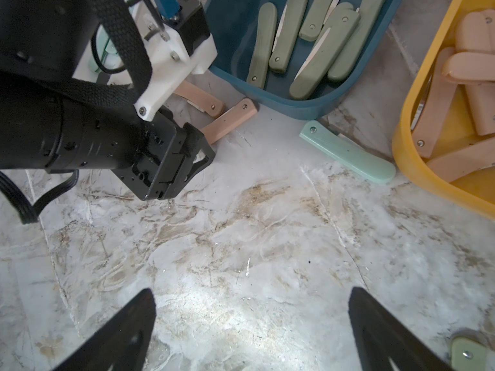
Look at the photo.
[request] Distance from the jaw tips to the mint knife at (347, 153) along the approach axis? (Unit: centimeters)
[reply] 14.1 centimeters in the pointing direction.
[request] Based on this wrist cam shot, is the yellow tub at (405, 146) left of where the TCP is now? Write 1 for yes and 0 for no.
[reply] 0
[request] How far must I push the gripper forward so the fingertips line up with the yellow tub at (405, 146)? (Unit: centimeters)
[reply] Approx. 8.2 centimeters.
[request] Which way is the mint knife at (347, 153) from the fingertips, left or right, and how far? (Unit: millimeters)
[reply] 91 millimeters to the right or so.
